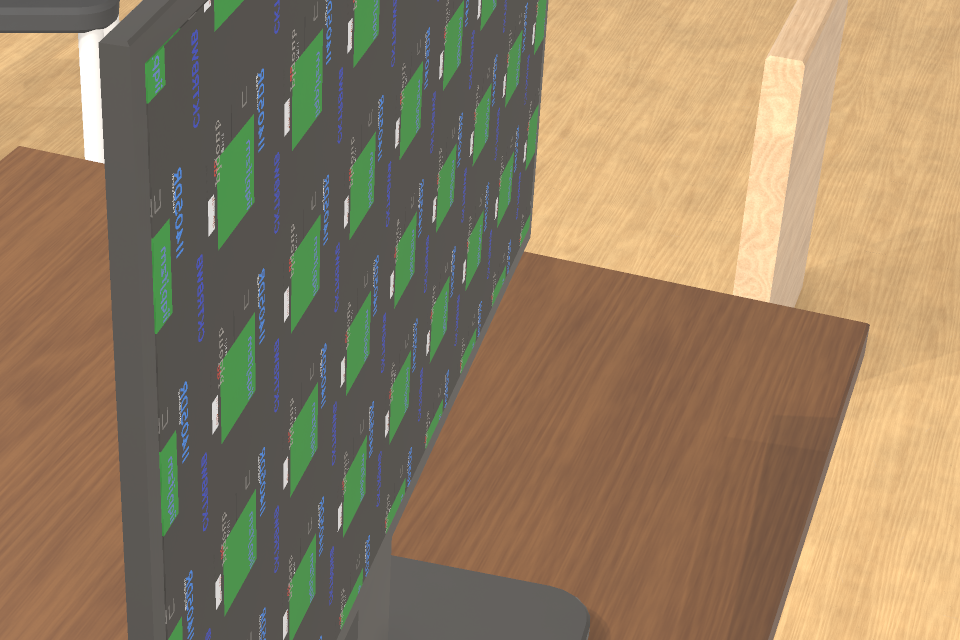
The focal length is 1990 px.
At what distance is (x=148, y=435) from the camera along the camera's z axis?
0.54 metres

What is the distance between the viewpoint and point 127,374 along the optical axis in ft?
1.73

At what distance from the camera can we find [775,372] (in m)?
1.24

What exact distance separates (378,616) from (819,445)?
0.35 metres

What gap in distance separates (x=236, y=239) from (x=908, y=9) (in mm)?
3088

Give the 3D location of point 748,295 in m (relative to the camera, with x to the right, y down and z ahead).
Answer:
(0.311, -0.028, 2.298)

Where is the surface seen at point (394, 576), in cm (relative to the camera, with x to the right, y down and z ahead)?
(-4.4, 13.3, 102.9)

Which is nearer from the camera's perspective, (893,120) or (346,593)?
(346,593)

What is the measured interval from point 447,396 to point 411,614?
12.2 centimetres

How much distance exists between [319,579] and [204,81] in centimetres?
28.0

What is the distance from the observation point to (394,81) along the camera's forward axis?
74.5cm

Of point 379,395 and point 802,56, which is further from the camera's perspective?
point 802,56

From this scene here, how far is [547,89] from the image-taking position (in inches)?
123.66

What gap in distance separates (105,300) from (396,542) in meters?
0.31

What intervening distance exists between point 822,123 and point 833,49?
10.2 cm

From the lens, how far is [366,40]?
0.69 m

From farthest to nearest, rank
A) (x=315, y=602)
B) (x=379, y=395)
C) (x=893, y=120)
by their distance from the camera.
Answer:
(x=893, y=120), (x=379, y=395), (x=315, y=602)

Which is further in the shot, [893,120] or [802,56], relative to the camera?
[893,120]

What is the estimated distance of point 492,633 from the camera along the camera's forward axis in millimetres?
994

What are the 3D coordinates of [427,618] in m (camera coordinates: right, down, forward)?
(-0.026, 0.150, 1.001)

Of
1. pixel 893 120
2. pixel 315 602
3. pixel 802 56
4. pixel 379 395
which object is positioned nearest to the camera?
pixel 315 602

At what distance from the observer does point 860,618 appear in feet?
6.76

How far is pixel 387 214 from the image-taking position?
770 mm
